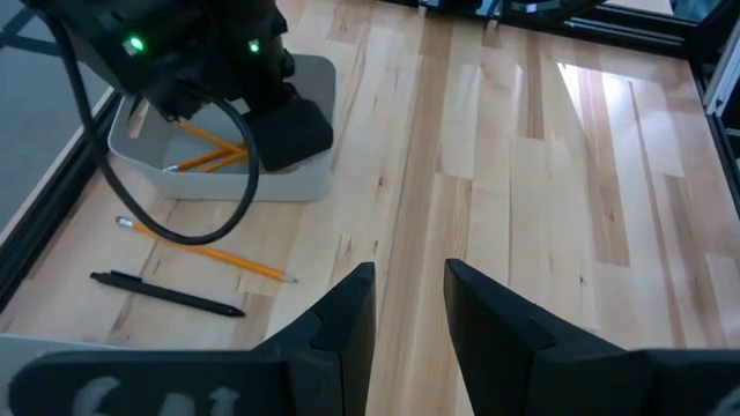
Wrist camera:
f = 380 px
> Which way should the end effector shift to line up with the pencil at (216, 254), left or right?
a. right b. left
b.
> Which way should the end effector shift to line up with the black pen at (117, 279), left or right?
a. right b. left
b.
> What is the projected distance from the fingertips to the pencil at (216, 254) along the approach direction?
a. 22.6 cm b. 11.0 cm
a.
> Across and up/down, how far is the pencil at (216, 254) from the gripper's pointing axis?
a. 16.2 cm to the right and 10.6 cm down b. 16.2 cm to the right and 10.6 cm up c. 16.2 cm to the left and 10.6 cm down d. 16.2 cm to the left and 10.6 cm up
c.
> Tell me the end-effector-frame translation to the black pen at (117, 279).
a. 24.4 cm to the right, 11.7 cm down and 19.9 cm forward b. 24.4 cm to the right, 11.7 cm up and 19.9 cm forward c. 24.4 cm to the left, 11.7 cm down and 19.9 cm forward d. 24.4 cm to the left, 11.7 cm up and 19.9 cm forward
c.
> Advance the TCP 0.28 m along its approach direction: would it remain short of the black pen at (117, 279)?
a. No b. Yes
a.
